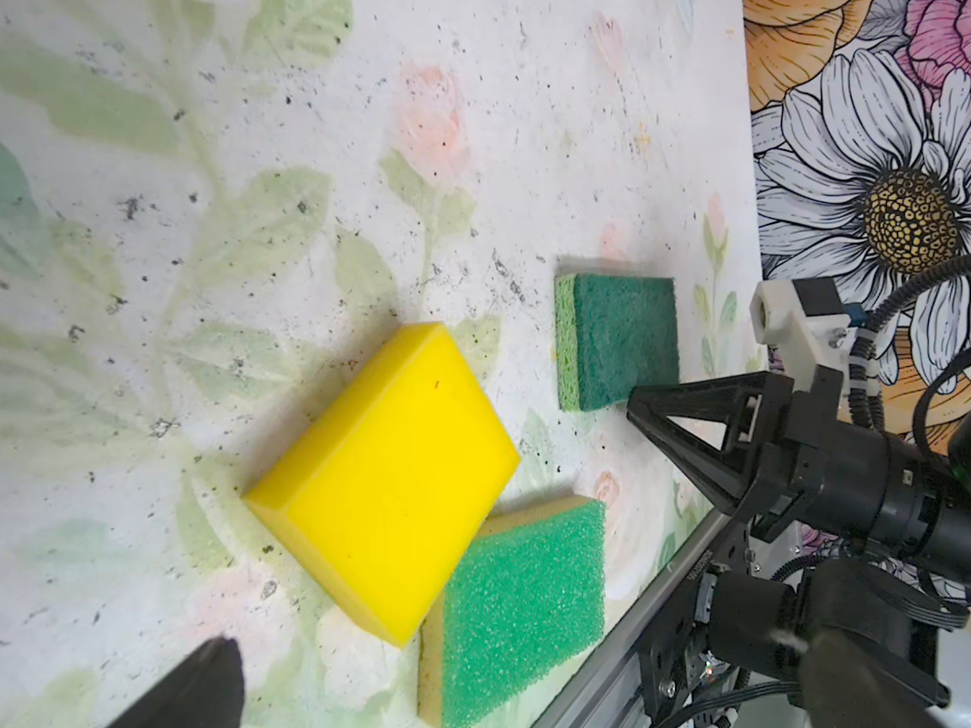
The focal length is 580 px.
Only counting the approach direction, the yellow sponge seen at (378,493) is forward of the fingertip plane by 0.088 m.
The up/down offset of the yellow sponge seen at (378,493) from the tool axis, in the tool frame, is 0.039 m down.
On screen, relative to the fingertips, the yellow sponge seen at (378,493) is higher.
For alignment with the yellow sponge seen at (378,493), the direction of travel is left.
